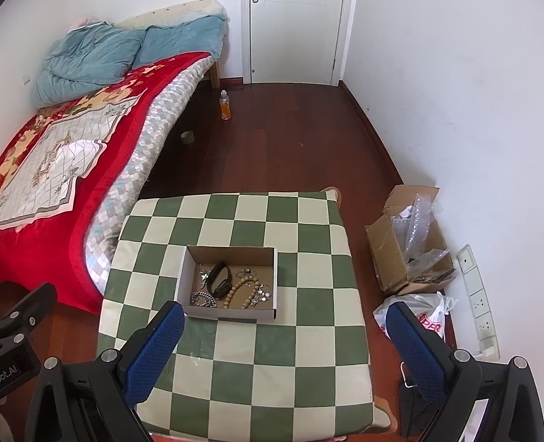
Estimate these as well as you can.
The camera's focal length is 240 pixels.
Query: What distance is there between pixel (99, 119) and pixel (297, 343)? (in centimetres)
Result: 118.9 centimetres
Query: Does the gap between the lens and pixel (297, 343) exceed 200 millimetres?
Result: yes
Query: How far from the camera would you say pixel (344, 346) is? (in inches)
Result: 15.4 inches
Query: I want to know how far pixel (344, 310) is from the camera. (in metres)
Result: 0.434 metres
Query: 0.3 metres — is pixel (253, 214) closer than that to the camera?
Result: no
